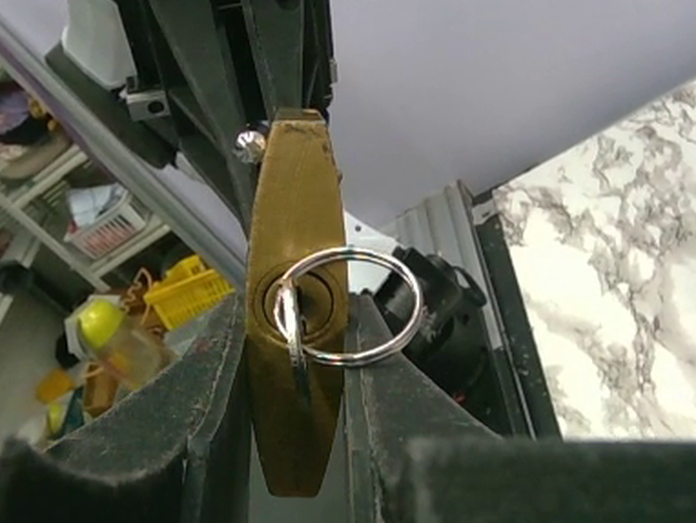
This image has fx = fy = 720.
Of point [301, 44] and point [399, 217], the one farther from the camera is point [399, 217].
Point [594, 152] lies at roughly 78 centimetres from the camera.
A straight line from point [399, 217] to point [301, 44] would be 71 centimetres long.
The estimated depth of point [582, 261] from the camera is 69 centimetres.
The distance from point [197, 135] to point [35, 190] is 242 centimetres.
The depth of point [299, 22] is 21 centimetres.
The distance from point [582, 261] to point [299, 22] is 53 centimetres.
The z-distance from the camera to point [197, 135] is 25 centimetres.
